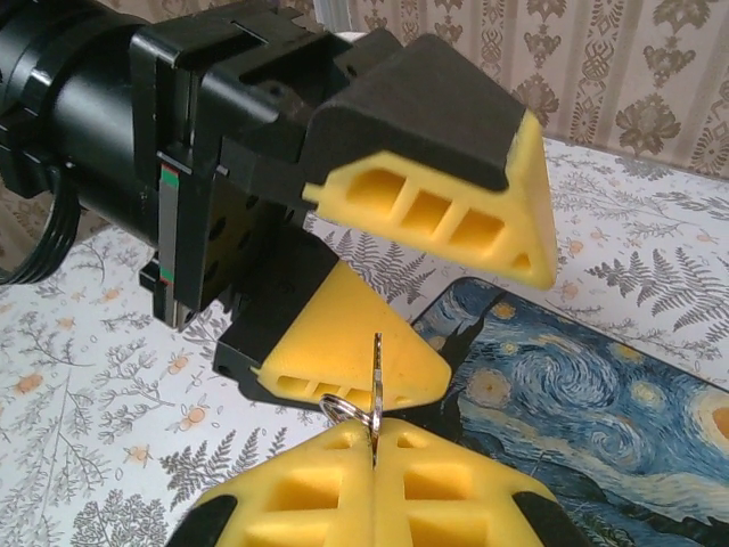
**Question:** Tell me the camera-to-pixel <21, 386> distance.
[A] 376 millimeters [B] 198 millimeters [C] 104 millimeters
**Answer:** A

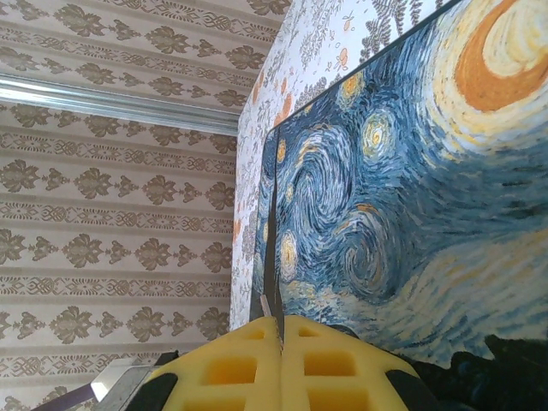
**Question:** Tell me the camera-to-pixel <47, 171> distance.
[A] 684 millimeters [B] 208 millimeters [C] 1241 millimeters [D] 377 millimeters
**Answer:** A

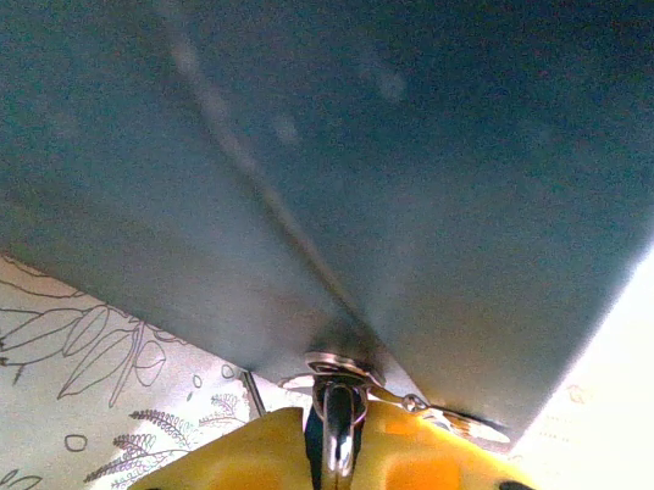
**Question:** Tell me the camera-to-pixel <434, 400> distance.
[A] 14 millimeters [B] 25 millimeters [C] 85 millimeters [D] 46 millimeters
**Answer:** C

